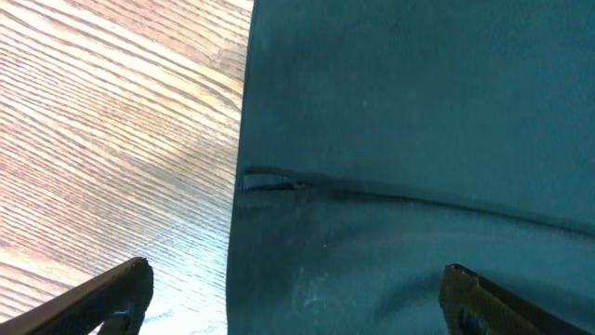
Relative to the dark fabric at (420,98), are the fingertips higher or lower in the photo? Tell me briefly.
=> The fingertips are lower in the photo.
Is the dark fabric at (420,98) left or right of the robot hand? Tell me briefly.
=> Right, I think.
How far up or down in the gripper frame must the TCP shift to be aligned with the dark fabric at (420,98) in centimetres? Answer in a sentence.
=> I'd say 2.9 cm up.
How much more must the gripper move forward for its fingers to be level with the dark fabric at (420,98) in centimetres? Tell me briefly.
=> 11.8 cm along the approach axis.
